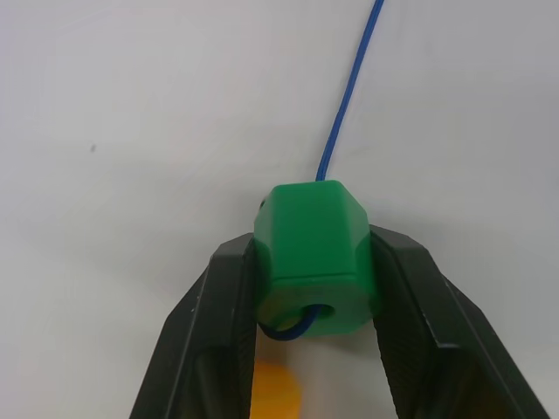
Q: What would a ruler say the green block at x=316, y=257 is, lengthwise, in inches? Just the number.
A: 1.6
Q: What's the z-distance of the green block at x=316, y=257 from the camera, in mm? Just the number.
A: 76
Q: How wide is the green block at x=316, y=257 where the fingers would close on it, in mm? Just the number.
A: 27
